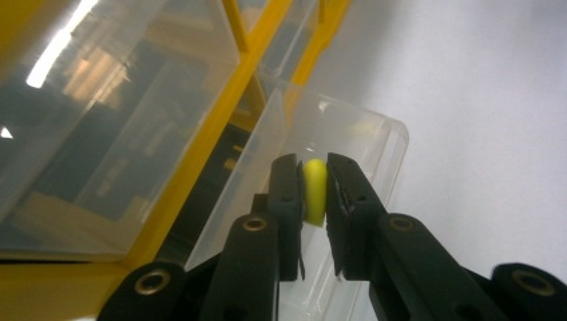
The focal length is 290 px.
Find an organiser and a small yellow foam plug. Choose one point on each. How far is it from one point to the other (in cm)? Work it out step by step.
Organiser: at (129, 90), depth ≈ 9.8 cm
Small yellow foam plug: at (316, 167), depth ≈ 9.2 cm
Gap in the image plane ≈ 6.8 cm
Depth gap = 9.8 - 9.2 = 0.6 cm
Distance = sqrt(gap in the image plane^2 + depth gap^2) = sqrt(6.8^2 + 0.6^2) = 6.8 cm
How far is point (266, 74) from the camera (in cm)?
17.2
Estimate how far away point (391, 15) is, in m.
0.304
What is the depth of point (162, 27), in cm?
10.2
